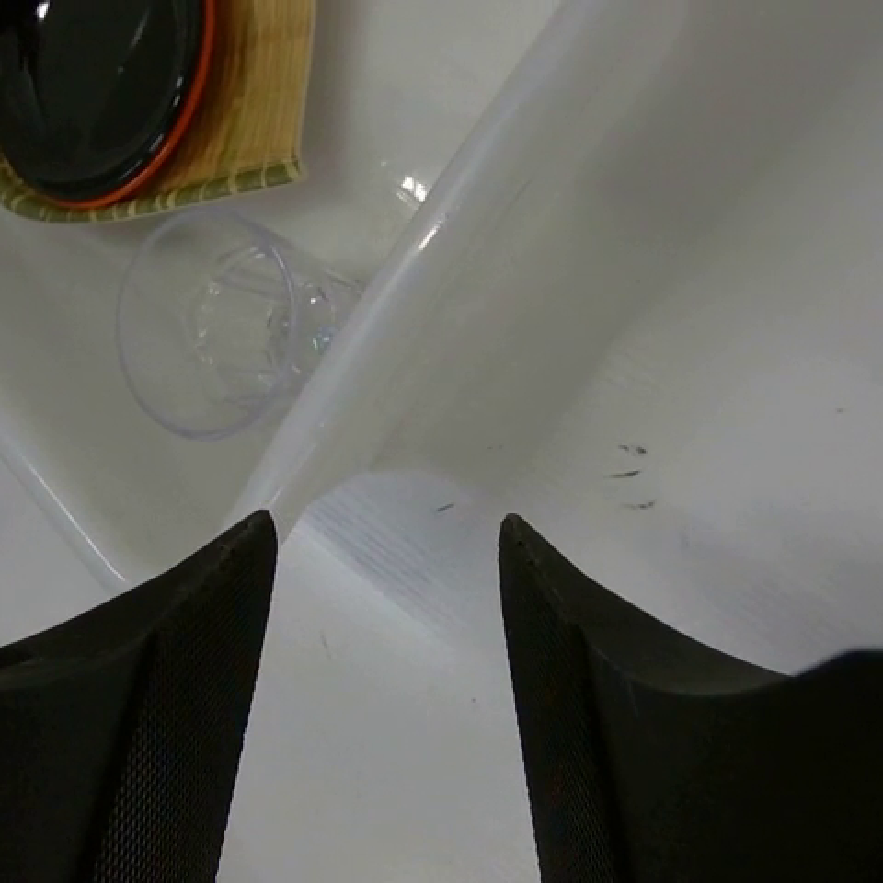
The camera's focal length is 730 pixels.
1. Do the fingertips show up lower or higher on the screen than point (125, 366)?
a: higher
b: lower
b
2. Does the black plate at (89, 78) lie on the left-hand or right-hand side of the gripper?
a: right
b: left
b
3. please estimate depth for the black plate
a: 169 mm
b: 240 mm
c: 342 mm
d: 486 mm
c
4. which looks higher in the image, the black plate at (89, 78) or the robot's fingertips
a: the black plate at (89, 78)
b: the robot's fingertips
a
